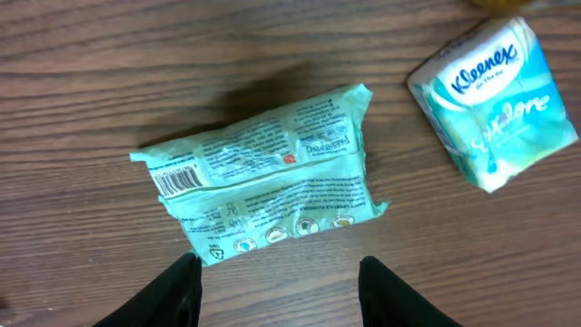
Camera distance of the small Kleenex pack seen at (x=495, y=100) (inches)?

5.4 in

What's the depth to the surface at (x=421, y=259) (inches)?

8.1 in

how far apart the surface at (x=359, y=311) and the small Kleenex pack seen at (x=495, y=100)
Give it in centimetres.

17.2 cm

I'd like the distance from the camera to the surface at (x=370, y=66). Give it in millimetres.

155 mm

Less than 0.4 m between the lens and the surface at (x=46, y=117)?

Yes

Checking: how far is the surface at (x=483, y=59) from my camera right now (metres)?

0.130 m

